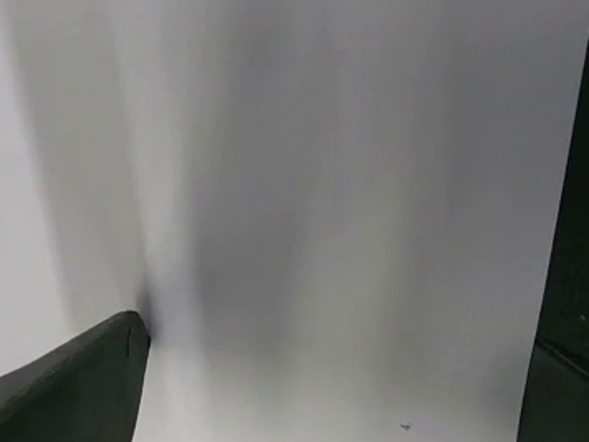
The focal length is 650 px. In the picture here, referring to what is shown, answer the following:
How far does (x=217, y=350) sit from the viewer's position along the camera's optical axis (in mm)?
159

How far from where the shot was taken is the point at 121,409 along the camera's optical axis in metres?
0.13

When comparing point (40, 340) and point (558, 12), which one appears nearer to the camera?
point (558, 12)

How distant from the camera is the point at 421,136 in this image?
0.13 metres

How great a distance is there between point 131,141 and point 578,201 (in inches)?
4.51

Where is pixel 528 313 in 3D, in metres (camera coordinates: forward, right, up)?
(0.140, 0.052, -0.021)

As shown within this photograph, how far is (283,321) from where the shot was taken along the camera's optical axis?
0.15 m

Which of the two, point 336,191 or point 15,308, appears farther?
point 15,308

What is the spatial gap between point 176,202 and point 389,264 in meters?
0.05

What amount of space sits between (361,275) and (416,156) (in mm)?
30

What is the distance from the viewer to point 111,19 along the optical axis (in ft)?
0.44

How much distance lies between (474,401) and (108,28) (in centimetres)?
11.6

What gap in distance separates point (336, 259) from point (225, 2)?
5.8 cm

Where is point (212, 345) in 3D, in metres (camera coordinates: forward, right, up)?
(0.159, -0.020, -0.031)

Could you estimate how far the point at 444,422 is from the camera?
0.16m

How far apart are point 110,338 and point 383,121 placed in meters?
0.07

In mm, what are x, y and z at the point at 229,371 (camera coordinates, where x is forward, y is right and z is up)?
(161, -16, -38)

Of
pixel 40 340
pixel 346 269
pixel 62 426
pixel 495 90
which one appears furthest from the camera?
pixel 40 340

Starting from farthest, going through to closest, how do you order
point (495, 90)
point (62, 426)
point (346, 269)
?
point (346, 269), point (495, 90), point (62, 426)

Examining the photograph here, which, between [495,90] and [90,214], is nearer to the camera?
[495,90]

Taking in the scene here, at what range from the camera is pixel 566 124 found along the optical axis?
0.12 meters

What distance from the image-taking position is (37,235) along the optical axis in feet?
0.51

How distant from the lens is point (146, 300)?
156mm
